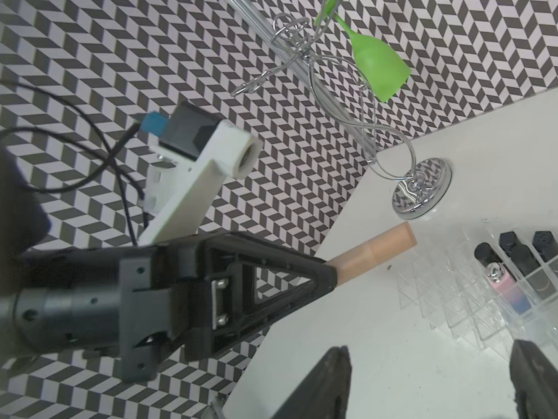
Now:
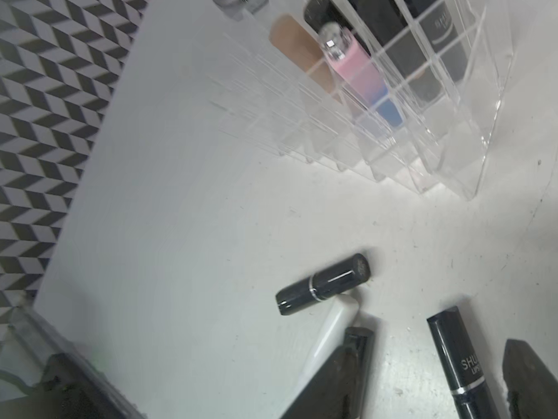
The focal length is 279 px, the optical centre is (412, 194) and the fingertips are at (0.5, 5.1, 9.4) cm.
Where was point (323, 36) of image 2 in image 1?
[488, 269]
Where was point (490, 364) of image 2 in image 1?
out of view
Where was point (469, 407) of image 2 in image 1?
out of view
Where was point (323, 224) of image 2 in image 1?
[465, 390]
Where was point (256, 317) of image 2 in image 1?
out of view
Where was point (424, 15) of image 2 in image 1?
[551, 260]
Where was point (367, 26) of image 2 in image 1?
[514, 264]
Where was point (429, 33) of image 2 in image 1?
[554, 268]
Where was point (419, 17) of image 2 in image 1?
[548, 262]
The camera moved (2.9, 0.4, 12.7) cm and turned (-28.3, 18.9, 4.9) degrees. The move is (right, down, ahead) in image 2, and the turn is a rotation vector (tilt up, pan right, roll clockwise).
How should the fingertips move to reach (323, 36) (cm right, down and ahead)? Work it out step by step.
Same point in image 1: (488, 269)
Lens distortion: small, but non-square pixels can throw off triangulation
Depth by eye ~ 15.9 cm
Right of the camera ~ -5.1 cm
Down from the camera ~ -8.4 cm
Offset = (right, down, depth) - fingertips = (-5.1, -8.4, 15.9) - (0.5, 5.1, 9.4) = (-5.6, -13.5, 6.5) cm
Between the fingers? no
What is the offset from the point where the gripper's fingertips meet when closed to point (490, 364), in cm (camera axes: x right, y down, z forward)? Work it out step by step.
Same point in image 1: out of view, so can't triangulate
Depth by eye ~ 16.1 cm
Right of the camera ~ 4.4 cm
Down from the camera ~ 9.1 cm
Offset = (right, down, depth) - fingertips = (4.4, 9.1, 16.1) - (0.5, 5.1, 9.4) = (3.9, 4.0, 6.7) cm
Between the fingers? no
